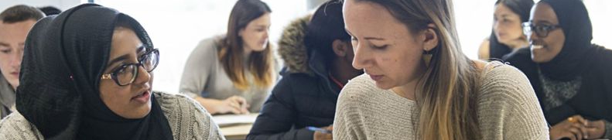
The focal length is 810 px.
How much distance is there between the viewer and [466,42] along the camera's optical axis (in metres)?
6.21

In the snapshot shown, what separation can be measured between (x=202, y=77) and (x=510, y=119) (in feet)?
10.00

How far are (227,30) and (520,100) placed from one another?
3.14m

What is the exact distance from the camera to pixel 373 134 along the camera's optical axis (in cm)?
194

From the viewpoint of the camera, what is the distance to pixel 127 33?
1861 millimetres

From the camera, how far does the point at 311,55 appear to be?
2903 mm

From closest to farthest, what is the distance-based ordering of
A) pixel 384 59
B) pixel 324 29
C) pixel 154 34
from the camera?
1. pixel 384 59
2. pixel 324 29
3. pixel 154 34

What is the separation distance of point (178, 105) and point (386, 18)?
2.18 ft

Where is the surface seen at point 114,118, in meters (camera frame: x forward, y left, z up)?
(1.92, 0.45, -0.12)

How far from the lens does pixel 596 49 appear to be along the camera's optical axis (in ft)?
10.4

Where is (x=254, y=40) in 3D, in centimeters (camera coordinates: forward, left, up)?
(456, 29, 17)

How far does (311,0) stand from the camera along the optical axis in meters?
5.71

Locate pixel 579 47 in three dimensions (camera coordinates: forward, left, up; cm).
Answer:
(315, -105, 9)

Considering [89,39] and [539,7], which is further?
[539,7]

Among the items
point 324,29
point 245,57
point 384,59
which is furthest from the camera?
point 245,57

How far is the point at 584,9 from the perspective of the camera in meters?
3.20

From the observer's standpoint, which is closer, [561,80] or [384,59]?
[384,59]

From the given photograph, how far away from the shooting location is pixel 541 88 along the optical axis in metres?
3.15

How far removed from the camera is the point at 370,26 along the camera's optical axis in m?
1.70

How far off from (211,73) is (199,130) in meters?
2.58

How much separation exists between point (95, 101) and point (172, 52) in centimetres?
439

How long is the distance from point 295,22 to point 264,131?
0.43m

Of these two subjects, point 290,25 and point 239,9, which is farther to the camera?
point 239,9
